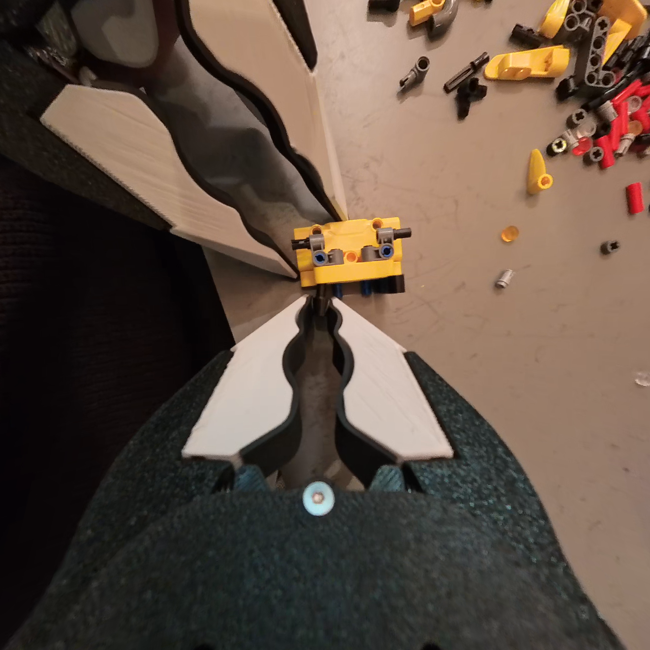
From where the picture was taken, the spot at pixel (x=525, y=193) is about 15.1 centimetres away.
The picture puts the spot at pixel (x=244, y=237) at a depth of 11.7 centimetres.
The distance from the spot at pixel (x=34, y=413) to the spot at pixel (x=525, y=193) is 28.2 centimetres.
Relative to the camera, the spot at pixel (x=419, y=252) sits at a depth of 15.4 centimetres.
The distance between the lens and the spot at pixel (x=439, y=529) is 4.8 centimetres.
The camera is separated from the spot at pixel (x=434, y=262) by 15.5 centimetres.
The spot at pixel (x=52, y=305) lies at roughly 14.0 centimetres from the camera.
